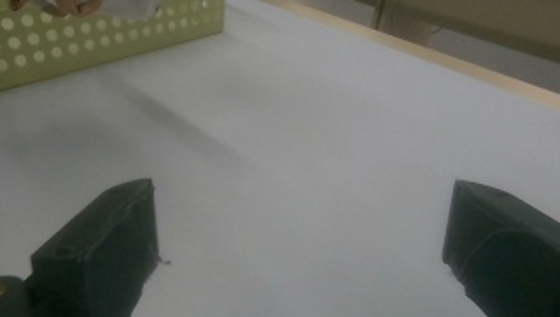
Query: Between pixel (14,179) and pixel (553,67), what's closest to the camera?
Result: Pixel (14,179)
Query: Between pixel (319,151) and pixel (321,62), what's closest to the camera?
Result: Pixel (319,151)
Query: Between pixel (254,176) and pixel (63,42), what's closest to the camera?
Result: Pixel (254,176)
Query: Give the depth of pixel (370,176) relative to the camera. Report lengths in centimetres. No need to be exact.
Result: 26 centimetres
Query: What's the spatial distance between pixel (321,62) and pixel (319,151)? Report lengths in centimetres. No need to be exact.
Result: 16 centimetres
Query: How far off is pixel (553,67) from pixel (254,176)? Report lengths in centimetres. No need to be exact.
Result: 185 centimetres
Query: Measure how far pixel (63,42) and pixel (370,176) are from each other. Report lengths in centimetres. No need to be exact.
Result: 29 centimetres
